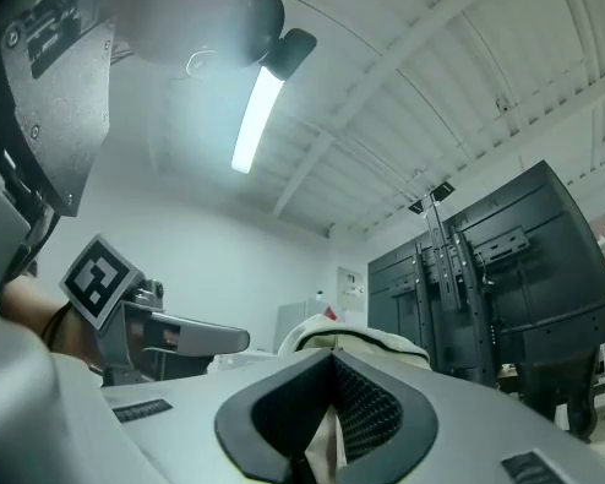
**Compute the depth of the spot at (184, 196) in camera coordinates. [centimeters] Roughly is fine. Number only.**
223

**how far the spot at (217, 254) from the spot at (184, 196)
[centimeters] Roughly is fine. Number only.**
90

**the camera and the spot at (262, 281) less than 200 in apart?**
yes

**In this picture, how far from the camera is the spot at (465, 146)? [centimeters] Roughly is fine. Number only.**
147

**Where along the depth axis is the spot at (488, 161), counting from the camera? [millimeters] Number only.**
1396

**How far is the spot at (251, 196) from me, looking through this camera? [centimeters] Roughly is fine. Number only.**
268

